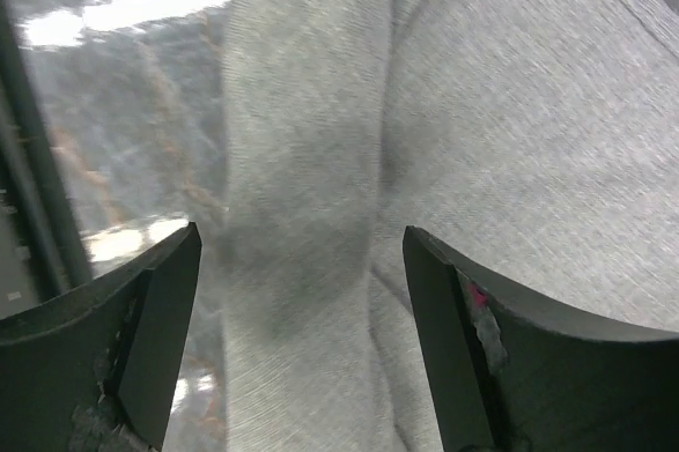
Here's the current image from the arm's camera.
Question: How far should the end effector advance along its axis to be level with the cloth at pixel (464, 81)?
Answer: 2.2 in

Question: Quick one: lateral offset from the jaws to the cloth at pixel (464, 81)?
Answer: 2.4 in to the right

